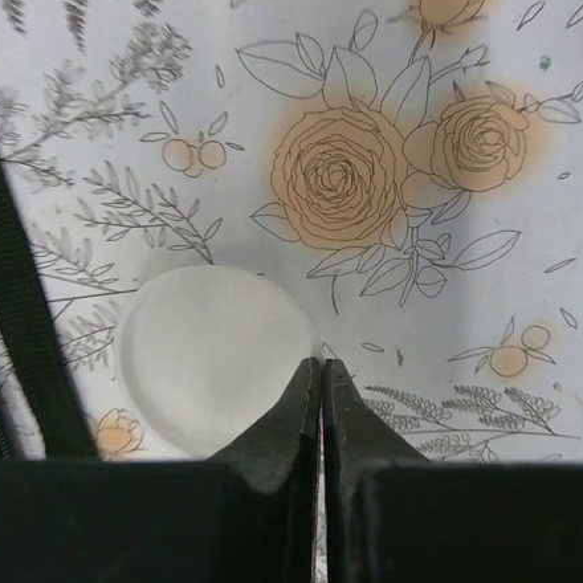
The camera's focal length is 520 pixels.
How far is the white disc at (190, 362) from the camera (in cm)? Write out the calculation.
True span ~ 6.2 cm
Edge pixels: (140, 412), (272, 281)
Apparent span = sqrt((272 - 140)**2 + (412 - 281)**2) = 186 px
Depth = focal length * true span / apparent span = 520 * 6.2 / 186 = 17.3 cm
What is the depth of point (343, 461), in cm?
7.7
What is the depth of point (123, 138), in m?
0.153
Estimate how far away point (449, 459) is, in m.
0.174
